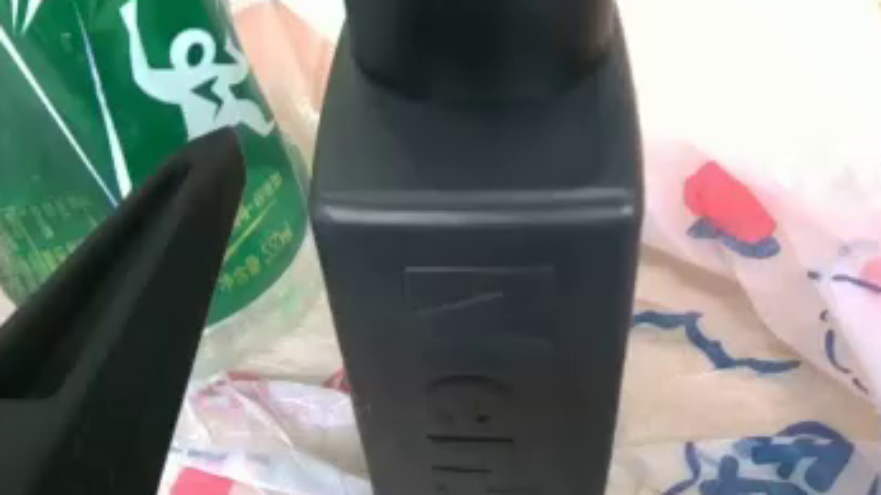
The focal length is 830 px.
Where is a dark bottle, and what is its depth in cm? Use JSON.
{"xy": [476, 194], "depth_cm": 8.5}
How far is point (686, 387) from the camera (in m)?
0.186
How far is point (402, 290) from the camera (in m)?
0.091
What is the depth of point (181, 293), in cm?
9.7
